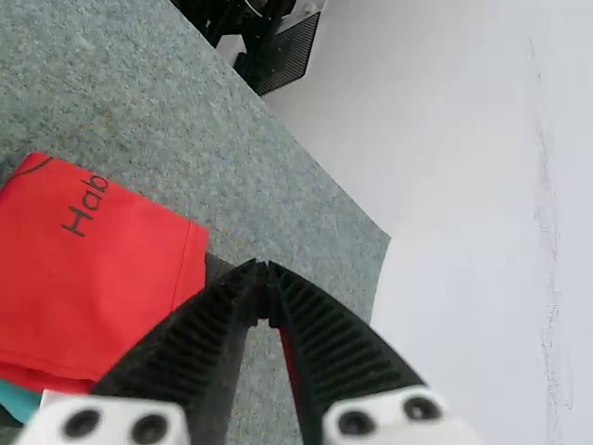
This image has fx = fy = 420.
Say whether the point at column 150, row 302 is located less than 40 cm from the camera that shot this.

yes

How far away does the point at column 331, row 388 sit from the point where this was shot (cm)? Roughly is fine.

8

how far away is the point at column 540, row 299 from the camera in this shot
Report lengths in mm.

486

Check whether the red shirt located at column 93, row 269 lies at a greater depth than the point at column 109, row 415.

yes

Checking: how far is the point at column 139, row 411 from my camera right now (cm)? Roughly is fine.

7

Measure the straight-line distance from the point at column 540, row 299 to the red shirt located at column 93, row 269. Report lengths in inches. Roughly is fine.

19

